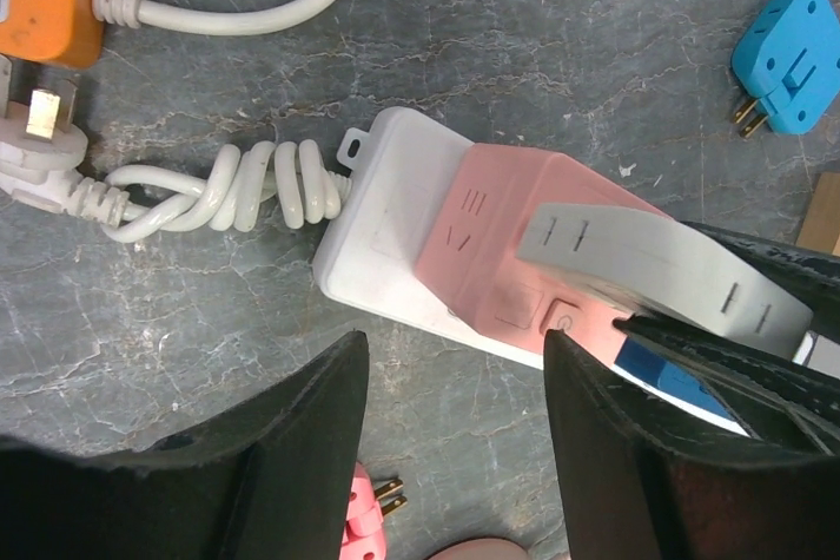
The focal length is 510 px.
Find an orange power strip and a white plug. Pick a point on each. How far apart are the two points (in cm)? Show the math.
Orange power strip: pixel (41, 28), depth ≈ 14.1 cm
White plug: pixel (20, 140), depth ≈ 14.9 cm
Offset in the image plane ≈ 3.2 cm
Depth offset = 14.9 − 14.1 = 0.8 cm
Distance = √(offset in the image plane² + depth offset²) = √(3.2² + 0.8²) = 3.3 cm
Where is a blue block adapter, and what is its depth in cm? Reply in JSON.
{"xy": [794, 47], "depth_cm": 26.1}
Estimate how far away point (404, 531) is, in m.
0.280
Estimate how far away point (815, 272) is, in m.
0.105
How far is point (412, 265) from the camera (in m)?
0.202
